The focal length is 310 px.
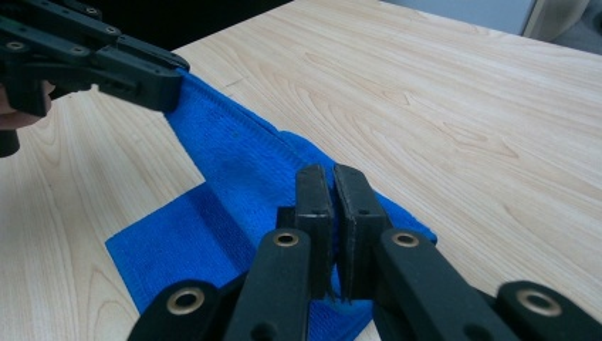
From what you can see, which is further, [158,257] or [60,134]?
[60,134]

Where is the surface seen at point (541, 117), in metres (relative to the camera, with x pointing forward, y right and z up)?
(0.257, 0.203, 0.045)

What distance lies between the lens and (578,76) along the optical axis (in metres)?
0.289

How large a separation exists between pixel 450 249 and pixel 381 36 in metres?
0.298

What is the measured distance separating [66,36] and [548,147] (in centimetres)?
33.2

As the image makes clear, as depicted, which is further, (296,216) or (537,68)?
(537,68)

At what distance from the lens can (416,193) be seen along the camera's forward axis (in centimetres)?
21.9

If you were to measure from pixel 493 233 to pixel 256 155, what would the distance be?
159 mm

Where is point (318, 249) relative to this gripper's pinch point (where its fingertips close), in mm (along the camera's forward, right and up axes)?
(-34, -4, -14)

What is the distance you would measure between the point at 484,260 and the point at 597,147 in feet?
0.464

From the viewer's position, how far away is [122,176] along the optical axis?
0.878 ft

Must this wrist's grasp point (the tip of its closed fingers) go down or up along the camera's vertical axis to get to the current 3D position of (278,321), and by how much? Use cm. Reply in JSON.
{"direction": "down", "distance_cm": 1.7}

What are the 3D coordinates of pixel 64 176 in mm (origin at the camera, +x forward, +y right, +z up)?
(277, -213, -6)

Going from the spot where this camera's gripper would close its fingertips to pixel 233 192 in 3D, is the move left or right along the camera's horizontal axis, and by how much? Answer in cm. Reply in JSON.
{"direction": "left", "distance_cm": 3.9}

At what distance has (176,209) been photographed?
228 mm

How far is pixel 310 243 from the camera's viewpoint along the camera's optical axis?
7.1cm

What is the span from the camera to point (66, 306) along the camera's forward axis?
0.633ft

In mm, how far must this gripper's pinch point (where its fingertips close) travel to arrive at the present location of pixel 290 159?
17

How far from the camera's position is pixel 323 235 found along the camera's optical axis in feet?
0.256

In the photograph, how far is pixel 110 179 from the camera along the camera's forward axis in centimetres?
26.8

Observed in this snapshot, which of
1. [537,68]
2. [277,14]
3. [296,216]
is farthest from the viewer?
[277,14]

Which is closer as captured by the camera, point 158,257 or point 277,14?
point 158,257

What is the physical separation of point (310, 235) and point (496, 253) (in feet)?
0.522

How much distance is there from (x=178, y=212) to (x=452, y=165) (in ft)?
0.681

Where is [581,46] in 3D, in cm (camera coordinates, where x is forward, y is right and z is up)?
(135.2, 123.7, 54.6)

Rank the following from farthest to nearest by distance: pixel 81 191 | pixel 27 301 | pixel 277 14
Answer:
pixel 277 14 > pixel 81 191 > pixel 27 301

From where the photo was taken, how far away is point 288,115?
0.299 meters
